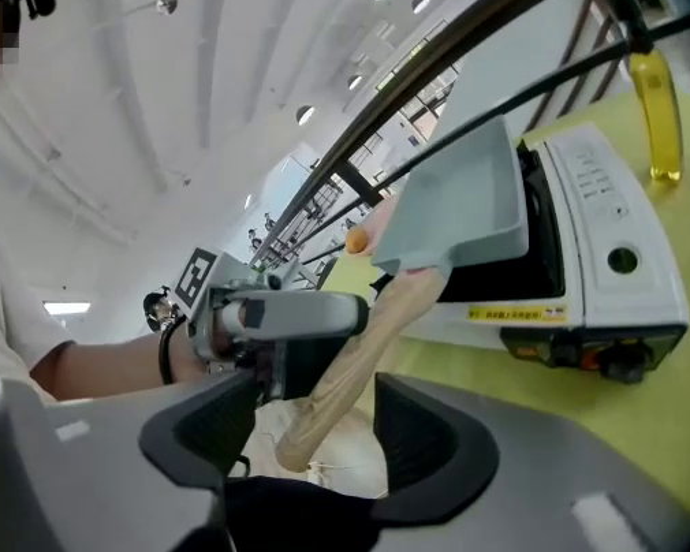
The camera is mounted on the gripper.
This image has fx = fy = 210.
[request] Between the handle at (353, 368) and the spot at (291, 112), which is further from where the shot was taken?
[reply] the spot at (291, 112)
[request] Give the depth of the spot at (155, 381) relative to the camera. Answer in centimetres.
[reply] 13.9 cm
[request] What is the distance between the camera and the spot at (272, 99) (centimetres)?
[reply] 408.9 cm
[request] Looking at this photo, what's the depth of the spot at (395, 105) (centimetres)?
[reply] 47.3 cm
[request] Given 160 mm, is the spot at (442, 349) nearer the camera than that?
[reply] no
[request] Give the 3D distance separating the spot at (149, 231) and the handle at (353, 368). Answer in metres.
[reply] 5.147 m
